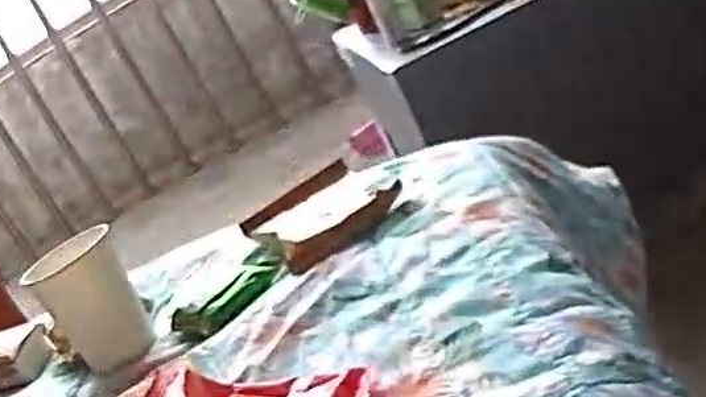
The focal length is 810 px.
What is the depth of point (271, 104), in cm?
232.5
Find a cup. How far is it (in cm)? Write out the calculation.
Pixel: (86, 290)
Edge pixels: (53, 322), (131, 285)
Span in pixels = sqrt((131 - 53)**2 + (322 - 285)**2) = 86 px
Real span ~ 5.6 cm
Depth = focal length * real span / span in pixels = 810 * 5.6 / 86 = 52.7 cm
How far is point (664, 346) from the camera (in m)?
0.998
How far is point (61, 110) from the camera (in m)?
2.188
